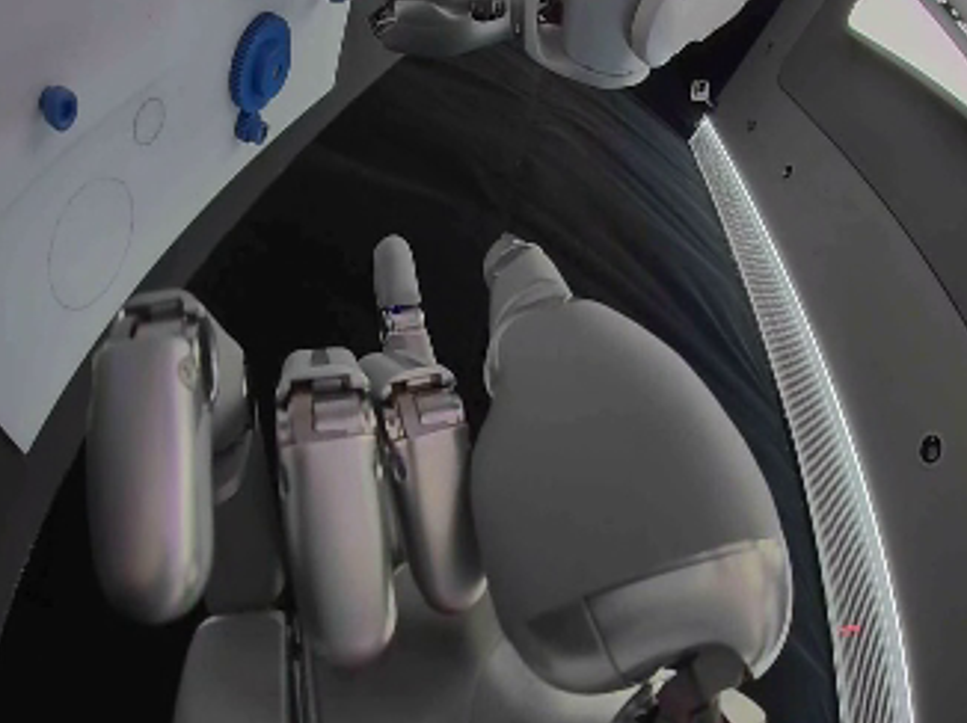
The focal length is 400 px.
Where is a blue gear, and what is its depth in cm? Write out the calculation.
Pixel: (262, 57)
Edges: (259, 16), (259, 108)
Apparent size = 108 − 16 = 92 px
Actual size ≈ 5.1 cm
Depth = focal length × actual size ÷ apparent size = 400 × 5.1 ÷ 92 = 22.2 cm
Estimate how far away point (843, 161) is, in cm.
152.5
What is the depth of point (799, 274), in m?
1.643
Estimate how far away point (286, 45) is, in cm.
23.2
